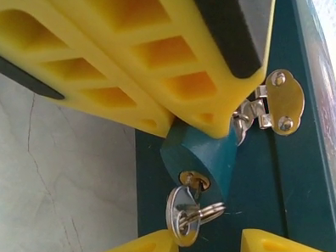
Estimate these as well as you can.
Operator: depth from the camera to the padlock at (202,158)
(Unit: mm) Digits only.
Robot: 85
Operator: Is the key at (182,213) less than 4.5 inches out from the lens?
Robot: Yes.
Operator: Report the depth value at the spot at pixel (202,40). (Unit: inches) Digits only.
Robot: 1.9
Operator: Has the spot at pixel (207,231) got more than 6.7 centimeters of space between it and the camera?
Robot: Yes.
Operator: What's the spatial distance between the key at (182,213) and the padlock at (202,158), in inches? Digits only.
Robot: 0.6
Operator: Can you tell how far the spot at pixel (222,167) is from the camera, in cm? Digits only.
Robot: 9.1
